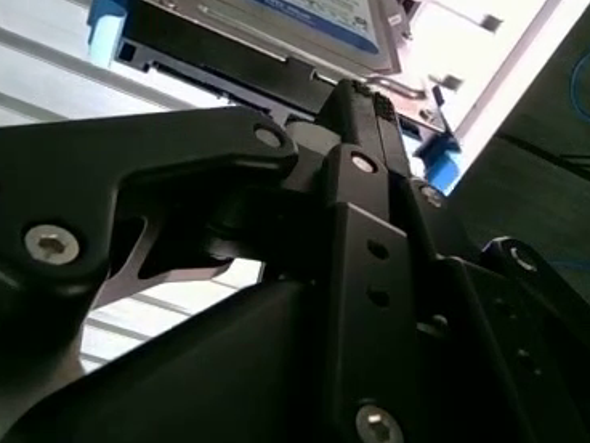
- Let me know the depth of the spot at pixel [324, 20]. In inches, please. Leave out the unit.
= 8.4
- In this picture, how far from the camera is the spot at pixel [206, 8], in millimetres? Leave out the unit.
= 177
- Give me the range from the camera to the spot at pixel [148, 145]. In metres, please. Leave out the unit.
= 0.097
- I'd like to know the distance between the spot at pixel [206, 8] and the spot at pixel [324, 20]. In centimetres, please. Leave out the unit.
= 5.0
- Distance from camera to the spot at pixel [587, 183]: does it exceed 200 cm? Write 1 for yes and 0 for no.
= 0
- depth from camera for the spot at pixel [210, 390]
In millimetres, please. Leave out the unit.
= 71
